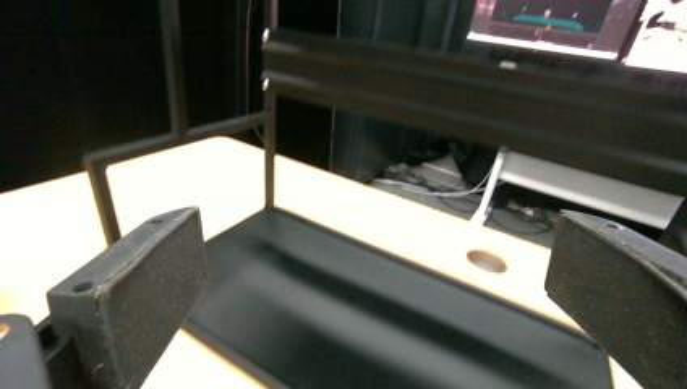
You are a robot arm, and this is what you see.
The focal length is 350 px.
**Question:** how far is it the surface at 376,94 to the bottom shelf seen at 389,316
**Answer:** 0.197 meters

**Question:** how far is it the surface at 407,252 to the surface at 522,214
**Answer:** 1.907 meters

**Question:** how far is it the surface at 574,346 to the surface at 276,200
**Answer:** 0.375 meters

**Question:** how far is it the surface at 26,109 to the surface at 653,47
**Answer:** 2.134 meters

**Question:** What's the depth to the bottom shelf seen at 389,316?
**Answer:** 0.322 meters

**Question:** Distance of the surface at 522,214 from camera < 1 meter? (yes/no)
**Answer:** No

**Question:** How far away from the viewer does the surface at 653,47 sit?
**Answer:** 1.400 meters

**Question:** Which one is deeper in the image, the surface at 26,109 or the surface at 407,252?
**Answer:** The surface at 26,109

